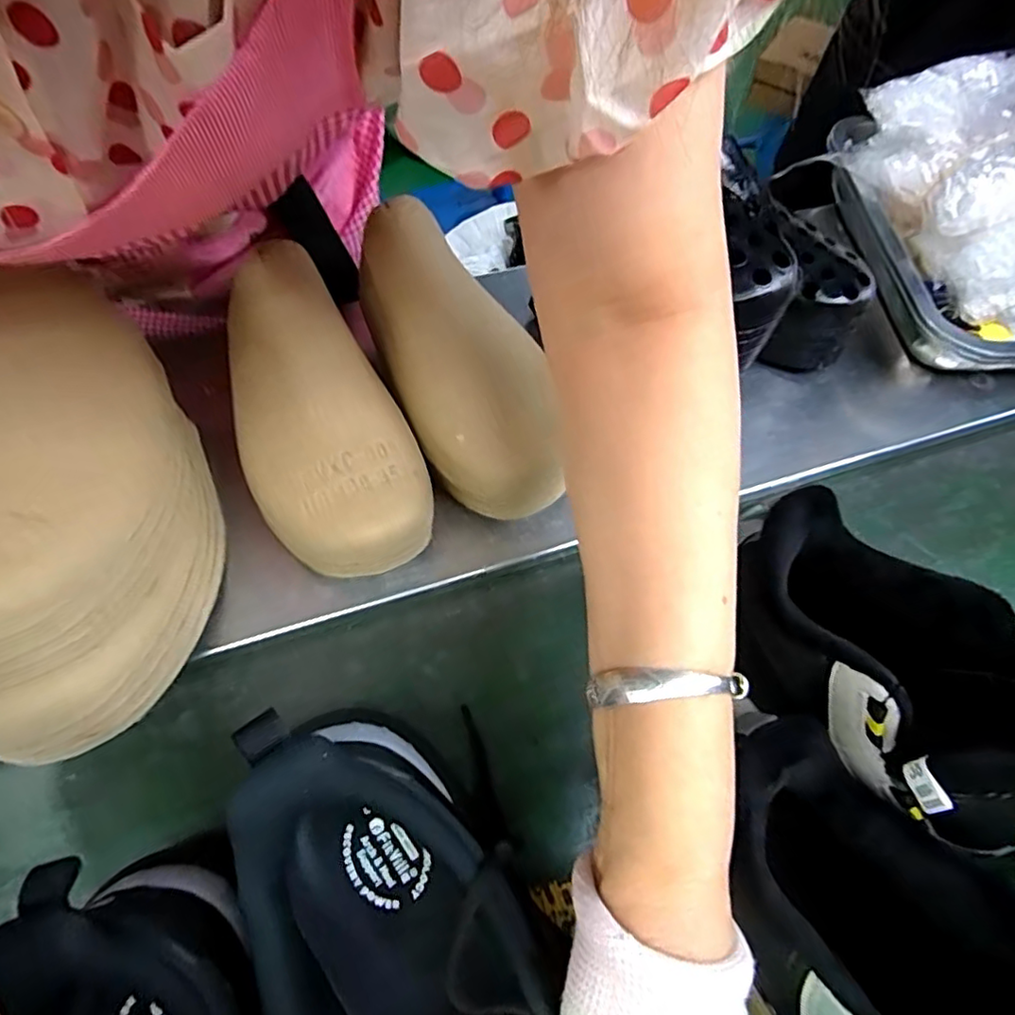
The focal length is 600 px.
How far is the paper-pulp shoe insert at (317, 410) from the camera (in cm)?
33.2
